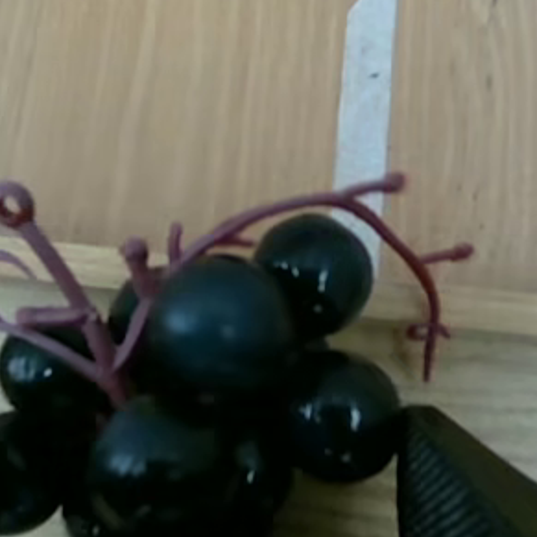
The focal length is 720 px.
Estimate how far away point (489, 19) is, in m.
0.17
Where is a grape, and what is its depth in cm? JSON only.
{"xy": [316, 261], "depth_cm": 10.3}
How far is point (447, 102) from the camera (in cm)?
17.1
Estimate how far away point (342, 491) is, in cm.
14.7
